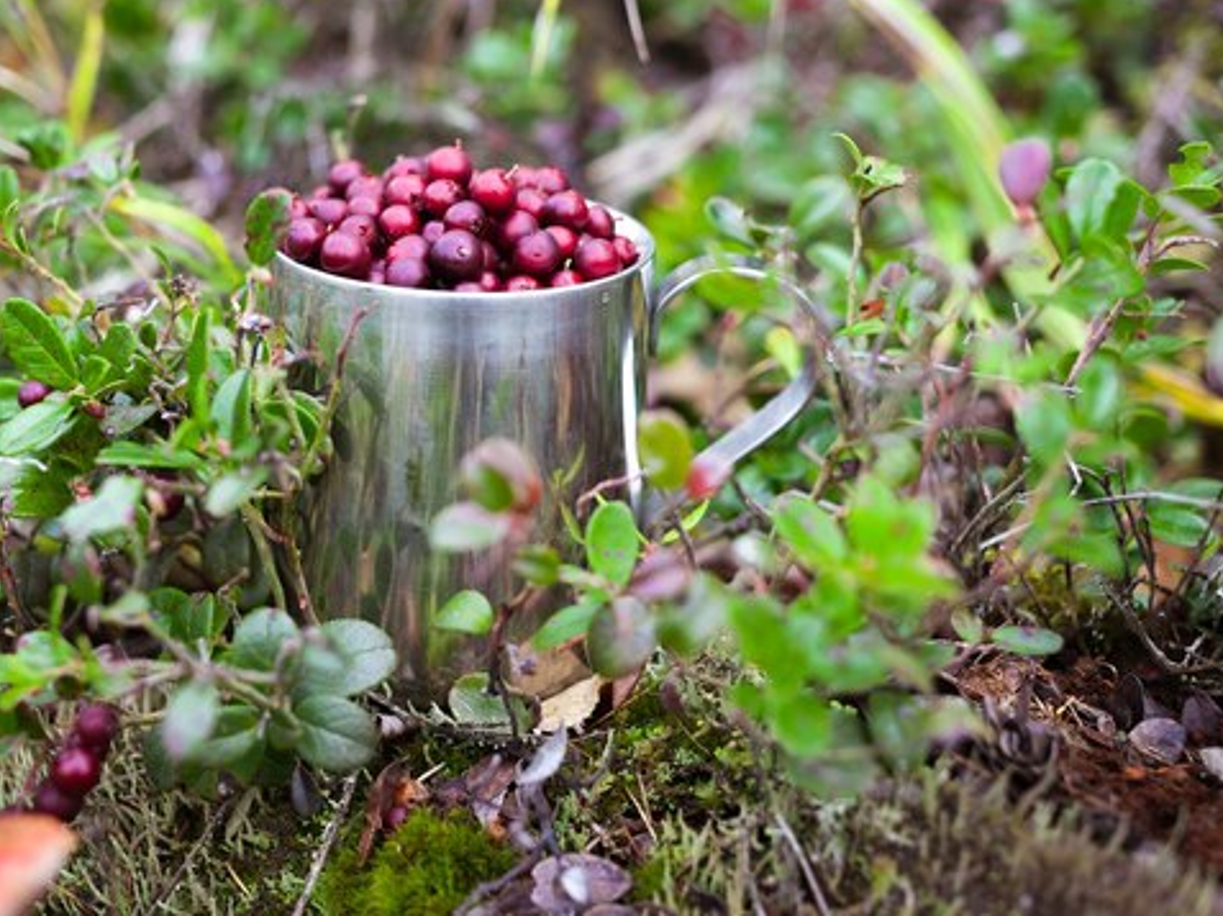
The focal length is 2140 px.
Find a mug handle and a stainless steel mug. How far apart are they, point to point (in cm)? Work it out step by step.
Mug handle: at (788, 393), depth ~ 46.6 cm
Stainless steel mug: at (455, 409), depth ~ 43.3 cm
Difference across the image ~ 7.2 cm
Depth difference = 46.6 - 43.3 = 3.3 cm
Straight-line distance = sqrt(difference across the image**2 + depth difference**2) = sqrt(7.2**2 + 3.3**2) = 7.9 cm
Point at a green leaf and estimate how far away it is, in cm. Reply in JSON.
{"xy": [147, 458], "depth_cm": 41.0}
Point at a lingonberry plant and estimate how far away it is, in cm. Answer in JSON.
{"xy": [39, 458], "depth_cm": 45.6}
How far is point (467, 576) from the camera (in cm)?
44.6
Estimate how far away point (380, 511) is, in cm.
44.4
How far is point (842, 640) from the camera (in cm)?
38.6
